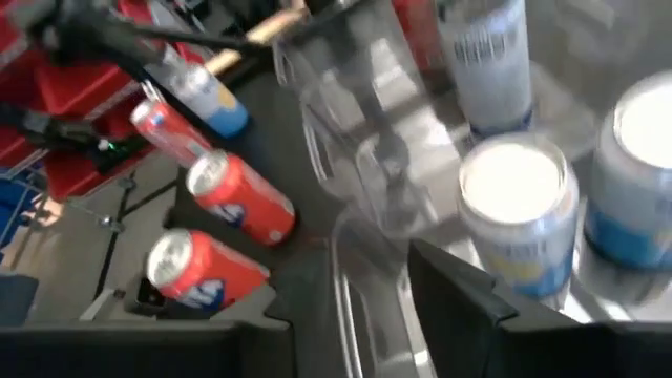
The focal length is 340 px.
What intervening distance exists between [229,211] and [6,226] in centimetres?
325.3

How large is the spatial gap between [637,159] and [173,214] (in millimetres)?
589

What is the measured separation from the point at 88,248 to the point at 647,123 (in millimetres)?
3036

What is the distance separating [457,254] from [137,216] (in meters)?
2.554

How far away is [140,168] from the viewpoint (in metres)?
2.762

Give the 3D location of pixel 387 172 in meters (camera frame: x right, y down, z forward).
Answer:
(0.060, -0.024, 0.400)

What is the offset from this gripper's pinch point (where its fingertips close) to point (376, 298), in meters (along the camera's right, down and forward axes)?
(0.027, 0.083, 0.218)

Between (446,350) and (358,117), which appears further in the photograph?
(358,117)

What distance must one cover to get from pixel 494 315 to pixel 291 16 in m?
0.800

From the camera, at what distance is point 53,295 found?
234.0cm

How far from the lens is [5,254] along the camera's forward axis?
102.23 inches

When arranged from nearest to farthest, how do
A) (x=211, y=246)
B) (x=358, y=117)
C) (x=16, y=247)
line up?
(x=211, y=246) < (x=358, y=117) < (x=16, y=247)

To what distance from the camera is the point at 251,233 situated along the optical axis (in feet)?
1.292

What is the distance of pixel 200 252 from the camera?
12.07 inches

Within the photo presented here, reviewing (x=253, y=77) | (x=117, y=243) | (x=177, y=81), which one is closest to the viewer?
(x=177, y=81)

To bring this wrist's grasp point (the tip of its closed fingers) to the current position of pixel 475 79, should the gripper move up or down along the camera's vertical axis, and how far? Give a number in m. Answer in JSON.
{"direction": "up", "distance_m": 0.102}

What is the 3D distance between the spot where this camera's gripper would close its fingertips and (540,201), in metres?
0.120

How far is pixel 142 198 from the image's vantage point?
8.066 ft

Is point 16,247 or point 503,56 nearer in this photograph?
point 503,56

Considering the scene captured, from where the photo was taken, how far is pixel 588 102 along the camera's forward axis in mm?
328

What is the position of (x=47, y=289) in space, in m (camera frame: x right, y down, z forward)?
(-2.084, 0.694, 2.427)

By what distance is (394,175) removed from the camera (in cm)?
39.3

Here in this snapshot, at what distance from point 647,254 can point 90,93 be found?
2.005 metres

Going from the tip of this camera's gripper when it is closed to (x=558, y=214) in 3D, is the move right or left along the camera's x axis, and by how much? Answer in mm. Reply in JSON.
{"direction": "right", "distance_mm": 106}

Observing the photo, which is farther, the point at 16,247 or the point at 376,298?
the point at 16,247

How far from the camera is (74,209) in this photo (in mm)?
2937

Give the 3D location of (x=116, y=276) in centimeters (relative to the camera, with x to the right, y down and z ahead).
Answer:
(-137.2, 52.1, 209.6)
